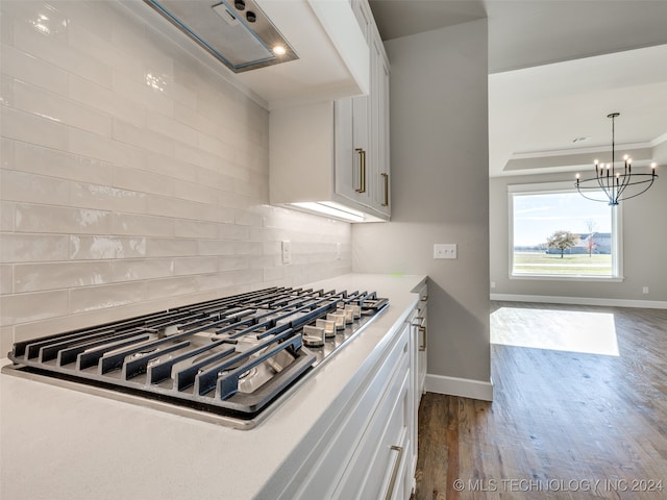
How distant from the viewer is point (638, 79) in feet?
9.97

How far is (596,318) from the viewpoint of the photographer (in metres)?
4.91

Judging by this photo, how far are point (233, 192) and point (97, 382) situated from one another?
92 centimetres

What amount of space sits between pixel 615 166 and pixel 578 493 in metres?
6.14

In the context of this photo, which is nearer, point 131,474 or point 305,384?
point 131,474

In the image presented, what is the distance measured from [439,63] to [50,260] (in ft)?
8.60

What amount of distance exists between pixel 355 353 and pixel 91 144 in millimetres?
828

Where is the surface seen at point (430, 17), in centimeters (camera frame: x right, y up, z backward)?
(68, 162, -227)

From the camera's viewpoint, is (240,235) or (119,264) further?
(240,235)

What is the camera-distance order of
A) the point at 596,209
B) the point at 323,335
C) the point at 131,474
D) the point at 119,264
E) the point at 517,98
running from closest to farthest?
the point at 131,474 → the point at 323,335 → the point at 119,264 → the point at 517,98 → the point at 596,209

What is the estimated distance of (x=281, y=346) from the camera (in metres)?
0.57

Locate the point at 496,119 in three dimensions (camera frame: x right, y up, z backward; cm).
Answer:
(201, 161, -402)

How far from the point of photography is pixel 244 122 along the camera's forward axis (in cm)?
139

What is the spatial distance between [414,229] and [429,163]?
51cm

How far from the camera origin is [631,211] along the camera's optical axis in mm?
5754

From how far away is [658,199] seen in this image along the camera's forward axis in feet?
18.4

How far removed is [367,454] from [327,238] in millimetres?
1587

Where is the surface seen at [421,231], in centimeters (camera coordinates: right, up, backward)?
(67, 14, -247)

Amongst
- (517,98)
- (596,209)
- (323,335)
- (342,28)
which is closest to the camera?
(323,335)

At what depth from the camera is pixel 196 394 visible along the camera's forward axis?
17.3 inches

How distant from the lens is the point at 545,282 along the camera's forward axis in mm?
6301

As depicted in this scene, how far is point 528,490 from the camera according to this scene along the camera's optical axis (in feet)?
4.78

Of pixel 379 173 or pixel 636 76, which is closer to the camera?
pixel 379 173
